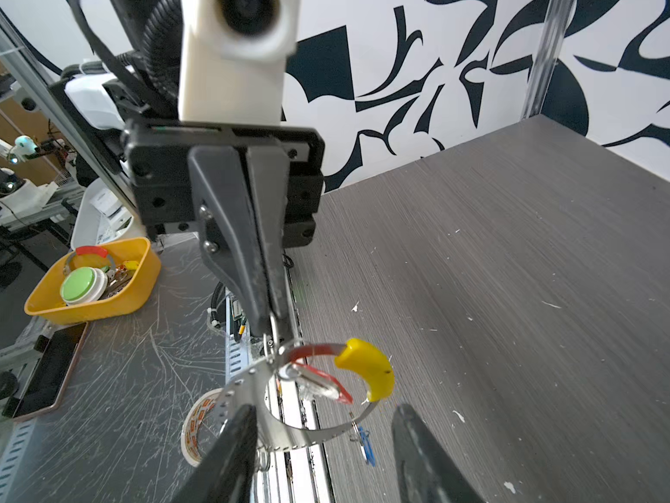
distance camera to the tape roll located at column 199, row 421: 0.423 m
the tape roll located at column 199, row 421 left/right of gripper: left
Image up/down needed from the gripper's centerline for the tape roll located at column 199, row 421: down
